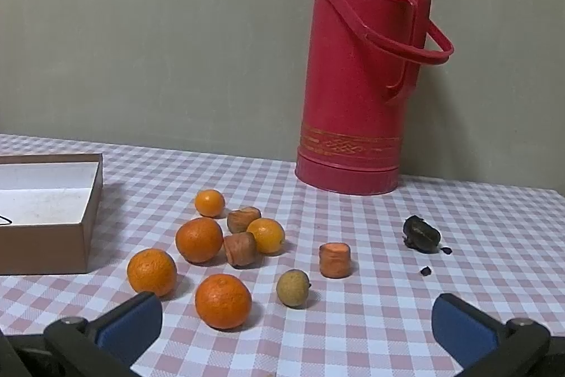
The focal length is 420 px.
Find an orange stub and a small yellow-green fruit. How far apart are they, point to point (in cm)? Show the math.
Orange stub: pixel (334, 260), depth ≈ 35.4 cm
Small yellow-green fruit: pixel (292, 288), depth ≈ 30.4 cm
Gap across the image ≈ 3.7 cm
Depth gap = 35.4 - 30.4 = 5.0 cm
Total distance = sqrt(gap across the image^2 + depth gap^2) = sqrt(3.7^2 + 5.0^2) = 6.2 cm
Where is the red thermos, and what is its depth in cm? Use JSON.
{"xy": [359, 69], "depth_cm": 50.8}
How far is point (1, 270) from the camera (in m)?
0.287
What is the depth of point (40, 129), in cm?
73.6
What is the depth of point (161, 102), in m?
0.702
